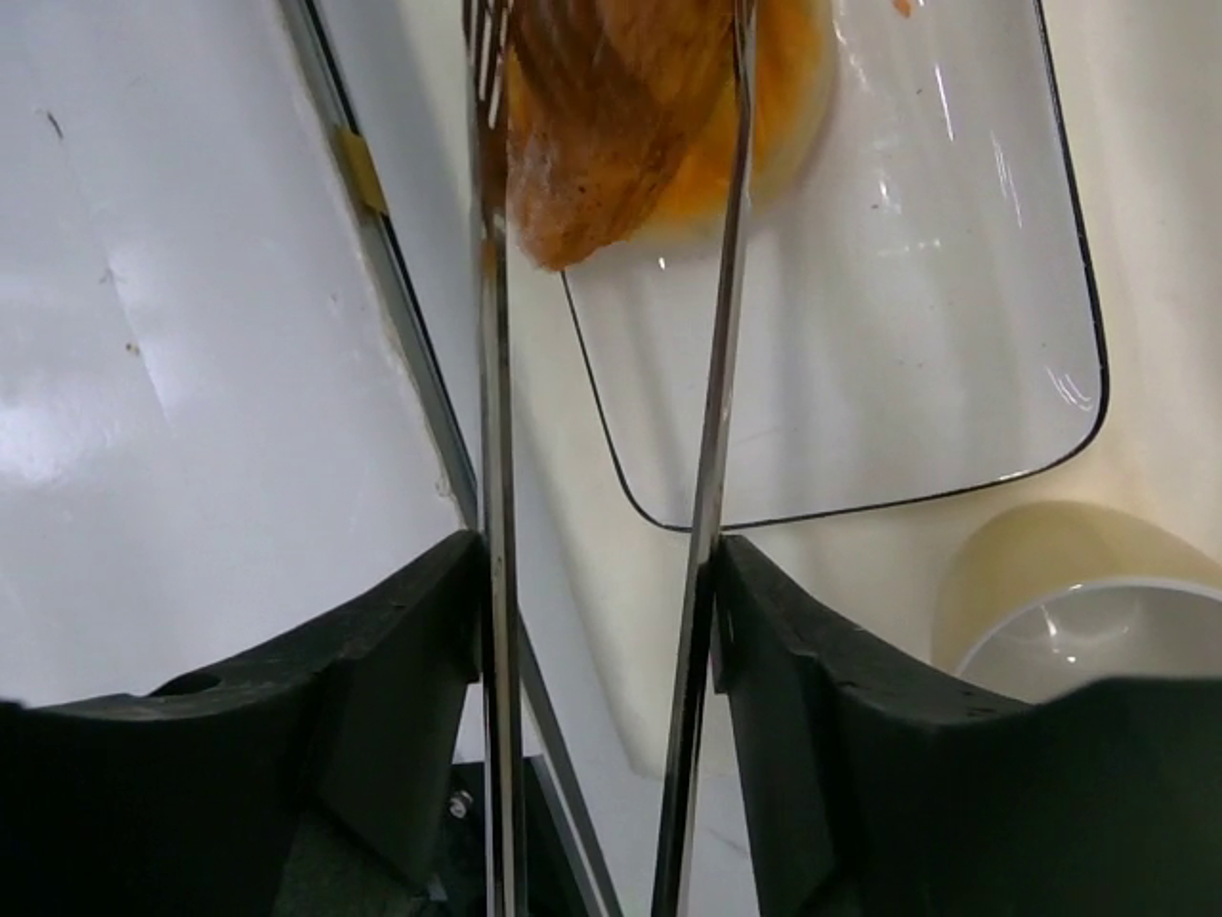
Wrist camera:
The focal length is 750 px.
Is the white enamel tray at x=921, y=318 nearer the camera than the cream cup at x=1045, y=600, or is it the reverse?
the cream cup
